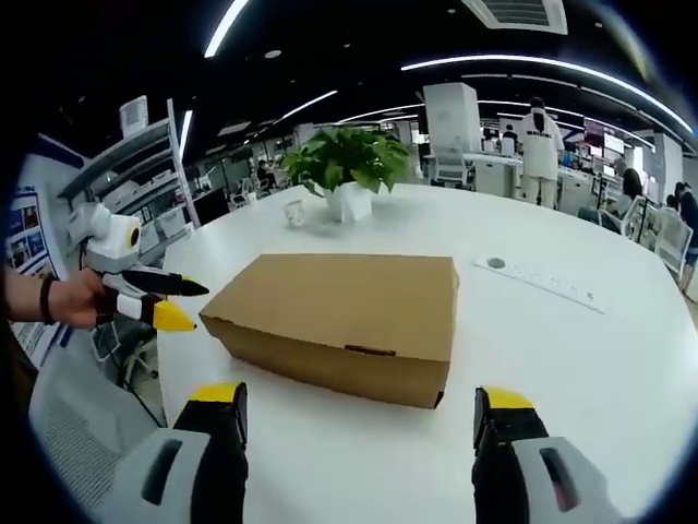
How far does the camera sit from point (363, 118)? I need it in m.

5.220

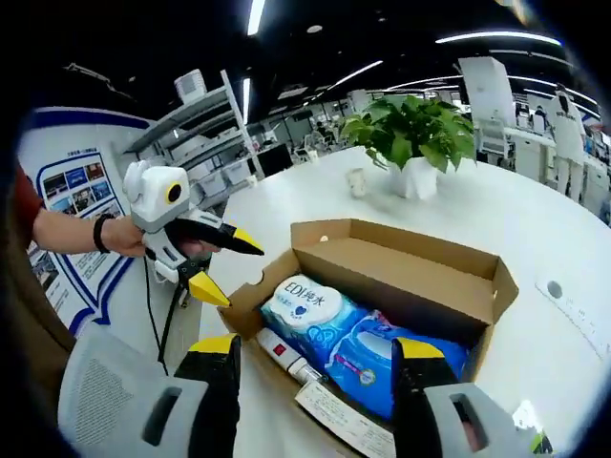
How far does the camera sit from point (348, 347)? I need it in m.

0.193

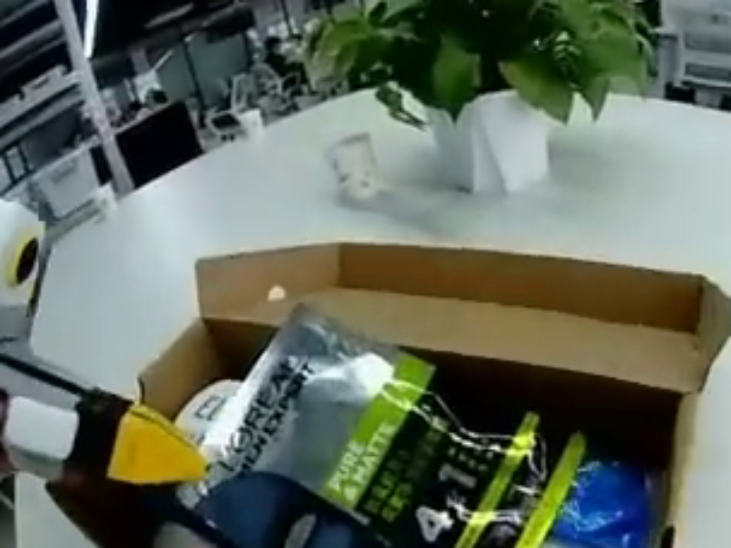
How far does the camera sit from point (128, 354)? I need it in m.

0.517

